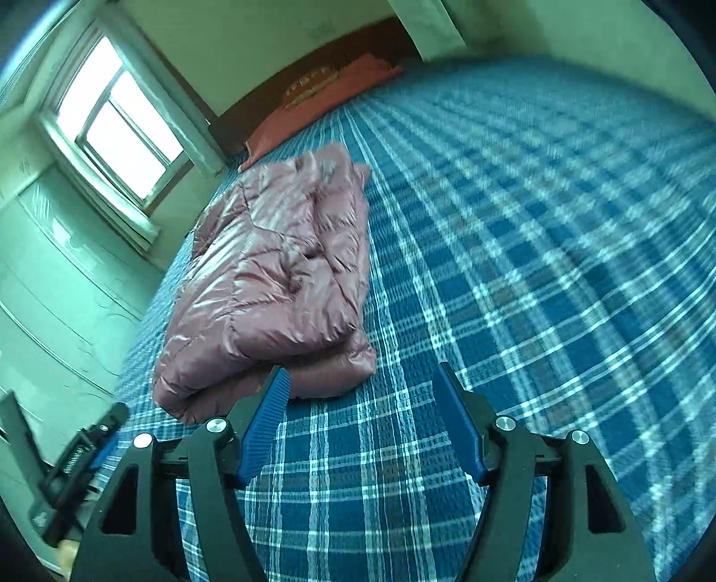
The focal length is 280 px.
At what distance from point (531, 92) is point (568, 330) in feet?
1.481

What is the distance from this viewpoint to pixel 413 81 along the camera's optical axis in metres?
0.732

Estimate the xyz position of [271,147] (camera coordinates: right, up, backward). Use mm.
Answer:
(-473, 785, -1217)

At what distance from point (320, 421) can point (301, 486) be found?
51 millimetres

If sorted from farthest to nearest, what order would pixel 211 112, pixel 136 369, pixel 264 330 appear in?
1. pixel 211 112
2. pixel 136 369
3. pixel 264 330

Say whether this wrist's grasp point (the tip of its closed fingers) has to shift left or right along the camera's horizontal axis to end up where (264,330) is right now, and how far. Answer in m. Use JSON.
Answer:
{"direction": "left", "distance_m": 0.063}

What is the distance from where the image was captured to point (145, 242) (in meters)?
1.876

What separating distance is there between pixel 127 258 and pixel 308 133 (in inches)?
85.40

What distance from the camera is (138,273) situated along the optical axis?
6.228 ft

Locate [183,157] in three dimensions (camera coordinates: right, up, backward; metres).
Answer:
(-1.414, 1.119, -1.623)

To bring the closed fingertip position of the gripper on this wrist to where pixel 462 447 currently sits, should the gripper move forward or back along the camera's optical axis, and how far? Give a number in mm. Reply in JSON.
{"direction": "back", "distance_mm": 56}

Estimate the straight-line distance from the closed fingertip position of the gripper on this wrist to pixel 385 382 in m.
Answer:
0.049

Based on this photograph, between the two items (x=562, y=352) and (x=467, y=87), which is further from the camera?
(x=467, y=87)

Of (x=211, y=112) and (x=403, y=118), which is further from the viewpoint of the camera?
(x=211, y=112)

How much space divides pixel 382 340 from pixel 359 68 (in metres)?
1.587

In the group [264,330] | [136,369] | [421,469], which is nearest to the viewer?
[421,469]

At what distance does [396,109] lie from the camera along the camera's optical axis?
21.32 inches

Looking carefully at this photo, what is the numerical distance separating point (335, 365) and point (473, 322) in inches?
3.68

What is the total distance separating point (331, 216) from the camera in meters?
0.252

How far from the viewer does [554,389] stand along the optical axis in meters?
0.114

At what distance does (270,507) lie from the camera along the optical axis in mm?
150

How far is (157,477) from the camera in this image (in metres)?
0.052

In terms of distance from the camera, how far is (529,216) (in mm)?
183

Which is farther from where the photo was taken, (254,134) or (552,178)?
(254,134)

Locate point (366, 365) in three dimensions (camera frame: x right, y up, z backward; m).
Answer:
(0.003, -0.043, -0.177)

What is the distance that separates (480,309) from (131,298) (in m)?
2.609

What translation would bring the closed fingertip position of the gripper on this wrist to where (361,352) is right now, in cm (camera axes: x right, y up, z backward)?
(-0.2, 0.1, -5.4)
